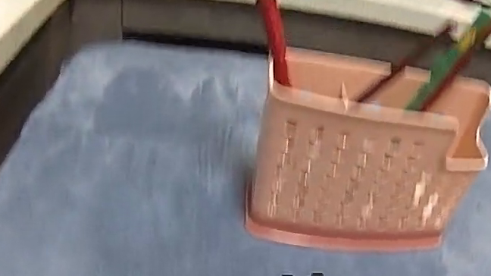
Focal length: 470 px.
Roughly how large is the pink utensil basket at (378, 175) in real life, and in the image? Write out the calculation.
Physical size ≈ 16.2 cm
Edge pixels: (355, 249), (386, 64)
Apparent size = √((386 − 355)² + (249 − 64)²) = 188 px
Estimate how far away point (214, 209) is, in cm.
40.9
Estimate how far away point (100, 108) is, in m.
0.48
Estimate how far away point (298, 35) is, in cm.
77.3
